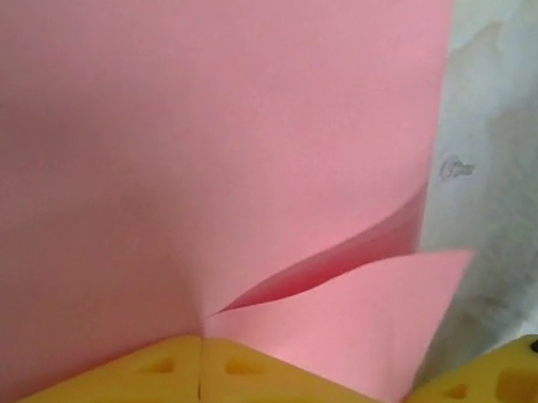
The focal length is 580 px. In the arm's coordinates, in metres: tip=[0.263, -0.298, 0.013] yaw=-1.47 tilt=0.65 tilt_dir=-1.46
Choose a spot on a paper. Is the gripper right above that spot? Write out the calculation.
Paper: pixel (104, 19)
Spot straight below the gripper: (200, 365)
Gap right in the picture ~ -0.013 m
Gap up in the picture ~ 0.058 m
Picture right, in the arm's axes = (cos(yaw), sin(yaw)) = (cos(-1.47), sin(-1.47)) = (0.101, -0.995)
Picture up, in the arm's axes = (-sin(yaw), cos(yaw)) = (0.995, 0.101)
Move = gap right * picture right + gap up * picture up = -0.013 * (0.101, -0.995) + 0.058 * (0.995, 0.101) = (0.056, 0.019) m
Goal = tip + move = (0.263, -0.298) + (0.056, 0.019) = (0.319, -0.279) m
Distance to move = sqrt(0.056**2 + 0.019**2) = 0.059 m
Lined up (within 0.02 m)? 0.059 >= 0.02, so no
